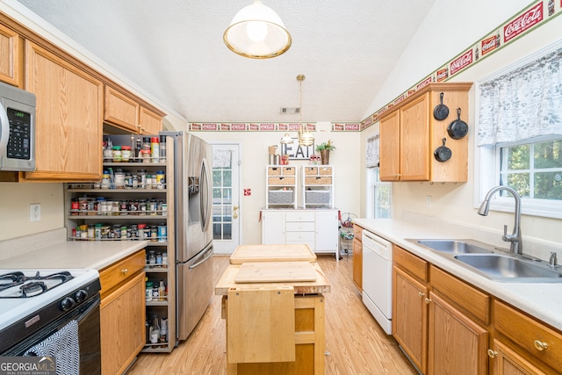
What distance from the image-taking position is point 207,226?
256cm

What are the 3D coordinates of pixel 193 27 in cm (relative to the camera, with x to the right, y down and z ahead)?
(-98, -179, 271)

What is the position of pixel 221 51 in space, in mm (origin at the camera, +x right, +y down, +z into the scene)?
(-753, -1729, 3080)

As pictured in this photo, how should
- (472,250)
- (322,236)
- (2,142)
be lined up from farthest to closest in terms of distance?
1. (322,236)
2. (472,250)
3. (2,142)

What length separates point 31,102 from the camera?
4.19 ft

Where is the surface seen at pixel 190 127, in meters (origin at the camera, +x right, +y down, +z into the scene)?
(-1.78, -1.17, 4.74)

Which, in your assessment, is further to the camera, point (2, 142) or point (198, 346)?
point (198, 346)

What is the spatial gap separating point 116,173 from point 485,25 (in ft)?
10.6

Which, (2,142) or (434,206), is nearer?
(2,142)

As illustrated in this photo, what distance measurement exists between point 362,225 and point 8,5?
3.42 meters

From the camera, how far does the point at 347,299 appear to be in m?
2.93

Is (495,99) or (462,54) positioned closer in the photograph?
(495,99)

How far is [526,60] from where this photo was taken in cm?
158

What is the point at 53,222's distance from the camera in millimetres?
1877

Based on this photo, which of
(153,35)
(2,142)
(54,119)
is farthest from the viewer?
(153,35)

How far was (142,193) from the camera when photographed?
2.19 metres

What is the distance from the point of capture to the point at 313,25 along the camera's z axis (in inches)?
108

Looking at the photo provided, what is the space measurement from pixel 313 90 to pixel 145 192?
2925 millimetres

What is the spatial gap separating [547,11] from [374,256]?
2083 millimetres

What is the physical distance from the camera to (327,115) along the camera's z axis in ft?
15.0

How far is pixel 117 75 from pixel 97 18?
646mm

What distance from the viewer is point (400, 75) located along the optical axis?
322 centimetres

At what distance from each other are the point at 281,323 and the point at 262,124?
4.02 m
